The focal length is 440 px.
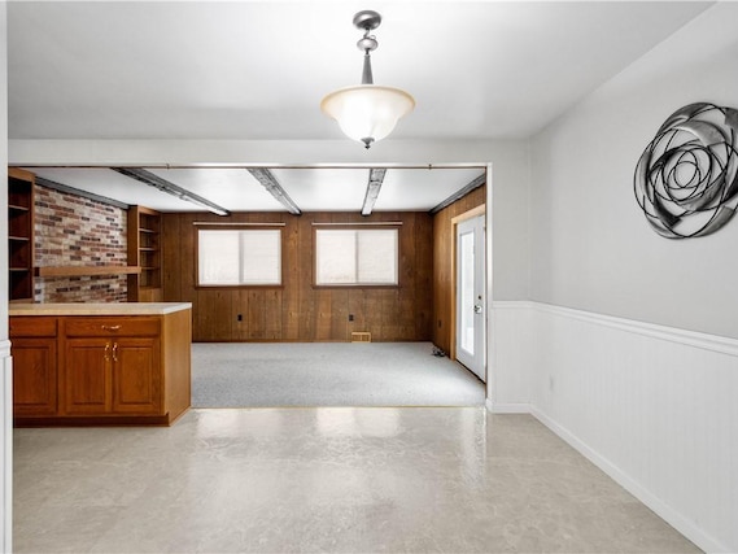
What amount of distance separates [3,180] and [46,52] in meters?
1.15

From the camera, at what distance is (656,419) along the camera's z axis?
236 centimetres

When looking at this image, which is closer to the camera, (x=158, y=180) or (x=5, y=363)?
(x=5, y=363)

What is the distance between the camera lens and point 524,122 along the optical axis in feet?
11.4

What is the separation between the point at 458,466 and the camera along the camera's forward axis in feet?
9.36

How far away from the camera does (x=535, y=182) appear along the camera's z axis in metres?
3.84

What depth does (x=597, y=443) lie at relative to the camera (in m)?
2.90

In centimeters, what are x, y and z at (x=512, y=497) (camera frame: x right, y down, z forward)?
(80, 123, 248)

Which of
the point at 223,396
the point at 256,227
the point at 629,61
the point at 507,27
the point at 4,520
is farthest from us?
the point at 256,227

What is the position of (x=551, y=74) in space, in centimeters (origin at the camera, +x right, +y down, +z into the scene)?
(108, -120, 265)

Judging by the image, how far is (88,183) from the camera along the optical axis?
519cm

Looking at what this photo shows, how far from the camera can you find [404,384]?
197 inches

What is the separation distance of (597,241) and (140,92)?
3.11 m

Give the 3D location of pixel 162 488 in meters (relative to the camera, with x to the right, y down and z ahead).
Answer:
(-1.21, 1.24, 2.52)

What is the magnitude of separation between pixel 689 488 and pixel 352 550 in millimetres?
1621

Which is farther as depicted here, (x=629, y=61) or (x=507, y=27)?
(x=629, y=61)

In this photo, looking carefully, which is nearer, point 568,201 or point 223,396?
point 568,201

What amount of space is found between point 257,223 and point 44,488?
575cm

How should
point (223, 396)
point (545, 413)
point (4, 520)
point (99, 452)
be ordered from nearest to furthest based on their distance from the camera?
point (4, 520)
point (99, 452)
point (545, 413)
point (223, 396)

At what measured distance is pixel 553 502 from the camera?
7.97ft

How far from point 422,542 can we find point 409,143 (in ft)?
9.88

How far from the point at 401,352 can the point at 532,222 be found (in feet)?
12.0

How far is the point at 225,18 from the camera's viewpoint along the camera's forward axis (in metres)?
1.99
